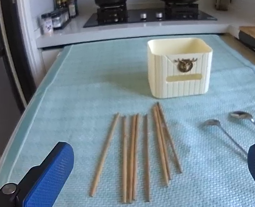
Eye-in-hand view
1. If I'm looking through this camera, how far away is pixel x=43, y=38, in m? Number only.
0.977
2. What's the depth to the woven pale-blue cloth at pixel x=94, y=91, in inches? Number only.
24.2
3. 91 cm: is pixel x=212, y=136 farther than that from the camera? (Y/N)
N
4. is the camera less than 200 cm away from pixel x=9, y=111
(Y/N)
Y
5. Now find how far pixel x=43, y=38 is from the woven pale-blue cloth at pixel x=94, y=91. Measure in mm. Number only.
577
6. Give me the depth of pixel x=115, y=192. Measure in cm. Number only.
33.4
